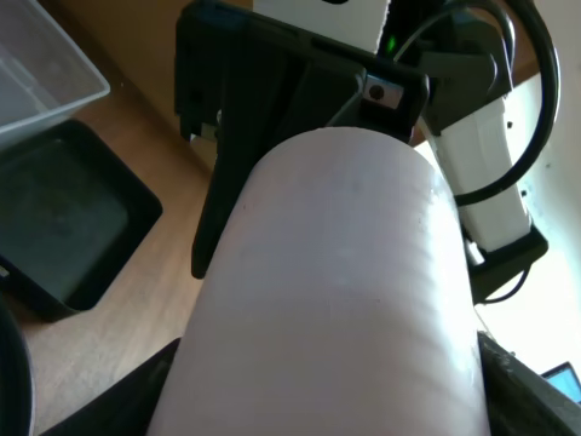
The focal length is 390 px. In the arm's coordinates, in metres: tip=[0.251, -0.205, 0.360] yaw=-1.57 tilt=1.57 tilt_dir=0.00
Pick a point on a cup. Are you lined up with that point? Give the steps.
Cup: pixel (344, 279)
Spot straight below the gripper: (328, 358)
Offset right in the image: about -0.022 m, ignoring height (the point only appears right of the landing spot because of the viewpoint)
Offset up in the image: about -0.009 m, ignoring height (the point only appears above the landing spot because of the viewpoint)
Image right, in the arm's axes = (cos(yaw), sin(yaw)) = (cos(-1.57), sin(-1.57)) = (0.001, -1.000)
Image up, in the arm's axes = (-sin(yaw), cos(yaw)) = (1.000, 0.001)
Move = offset right * image right + offset up * image up = -0.022 * (0.001, -1.000) + (-0.009) * (1.000, 0.001) = (-0.009, 0.022) m
New position = tip + move = (0.251, -0.205) + (-0.009, 0.022) = (0.242, -0.183) m
Distance to move = sqrt((-0.009)^2 + 0.022^2) = 0.024 m
Lined up (within 0.02 m)? 0.024 >= 0.02, so no
